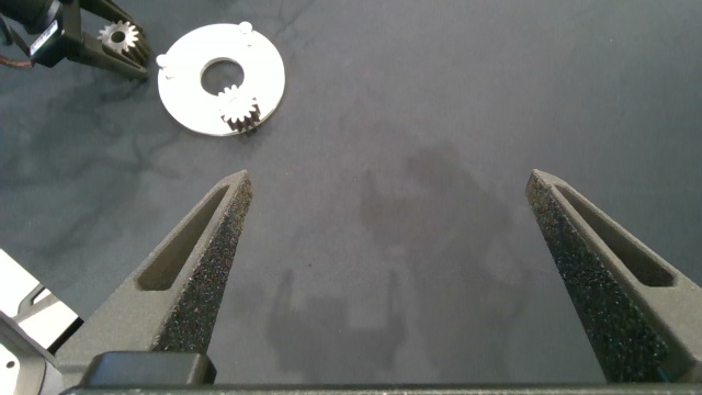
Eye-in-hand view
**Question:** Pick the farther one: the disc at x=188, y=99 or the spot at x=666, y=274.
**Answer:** I'd go with the disc at x=188, y=99.

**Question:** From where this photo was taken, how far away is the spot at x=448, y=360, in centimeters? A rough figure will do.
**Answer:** About 35cm from the camera.

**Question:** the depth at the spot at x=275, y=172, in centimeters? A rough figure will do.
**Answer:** Approximately 38cm.

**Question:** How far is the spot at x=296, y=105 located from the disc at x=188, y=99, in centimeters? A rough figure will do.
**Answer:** ~12cm

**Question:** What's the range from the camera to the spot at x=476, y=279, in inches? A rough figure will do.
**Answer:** Maybe 15in.

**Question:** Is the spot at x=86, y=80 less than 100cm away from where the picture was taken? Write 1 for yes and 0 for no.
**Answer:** 1

